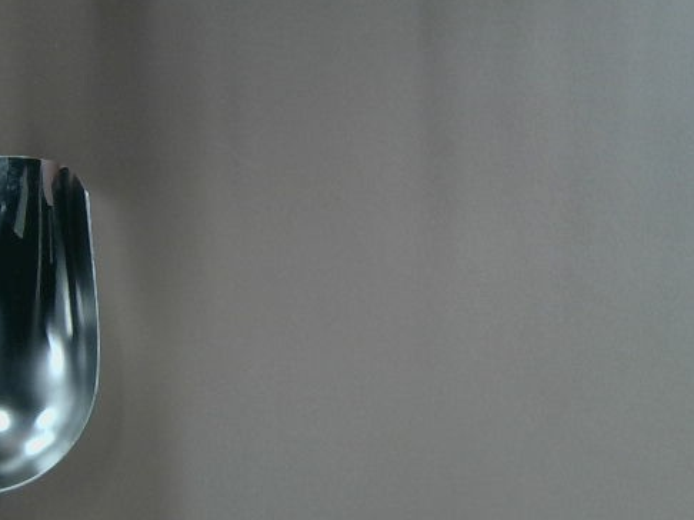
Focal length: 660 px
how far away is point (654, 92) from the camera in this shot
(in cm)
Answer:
From where the picture was taken, point (654, 92) is about 32.9 cm away.
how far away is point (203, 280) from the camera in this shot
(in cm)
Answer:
From where the picture was taken, point (203, 280) is about 31.6 cm away.
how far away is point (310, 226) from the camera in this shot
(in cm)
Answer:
From where the picture was taken, point (310, 226) is about 31.9 cm away.
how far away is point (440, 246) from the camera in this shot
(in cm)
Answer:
From where the picture was taken, point (440, 246) is about 32.5 cm away.
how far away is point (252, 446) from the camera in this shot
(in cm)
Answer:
From where the picture was taken, point (252, 446) is about 32.3 cm away.
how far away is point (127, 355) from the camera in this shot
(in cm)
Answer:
From where the picture was taken, point (127, 355) is about 31.6 cm away.
